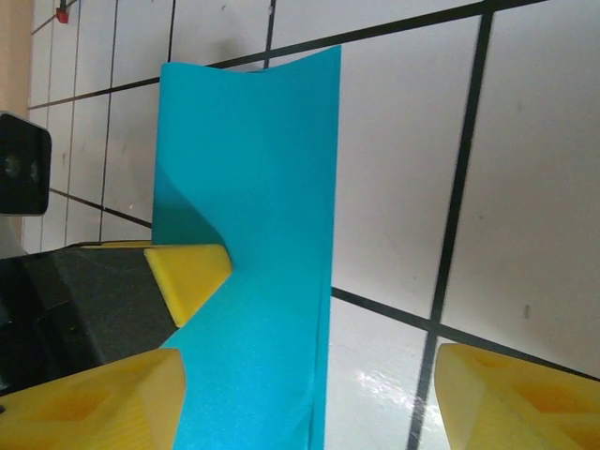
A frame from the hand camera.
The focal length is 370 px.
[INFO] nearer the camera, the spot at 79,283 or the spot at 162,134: The spot at 79,283
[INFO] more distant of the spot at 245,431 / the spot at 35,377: The spot at 245,431
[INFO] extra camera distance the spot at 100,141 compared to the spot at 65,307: 18.3 cm
